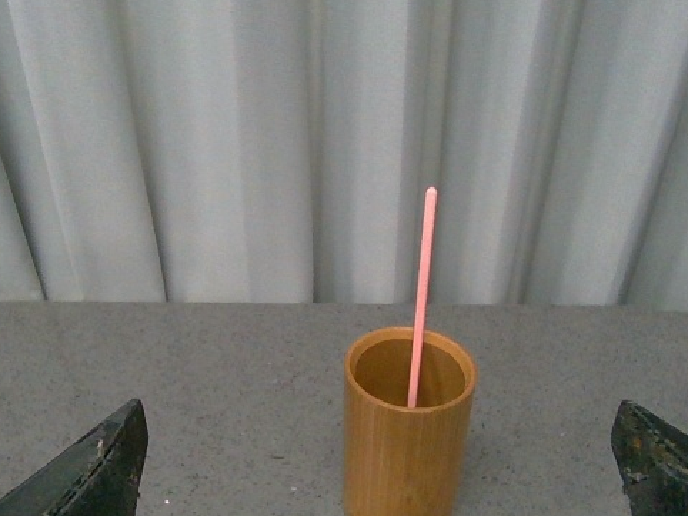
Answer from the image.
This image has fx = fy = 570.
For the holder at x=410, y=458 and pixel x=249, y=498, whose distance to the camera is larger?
pixel x=249, y=498
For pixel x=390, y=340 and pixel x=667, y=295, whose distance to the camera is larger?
pixel x=667, y=295
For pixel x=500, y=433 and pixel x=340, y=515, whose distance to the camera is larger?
pixel x=500, y=433
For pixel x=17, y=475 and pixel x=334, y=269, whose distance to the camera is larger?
pixel x=334, y=269
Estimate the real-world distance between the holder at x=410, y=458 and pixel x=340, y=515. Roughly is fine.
10 centimeters
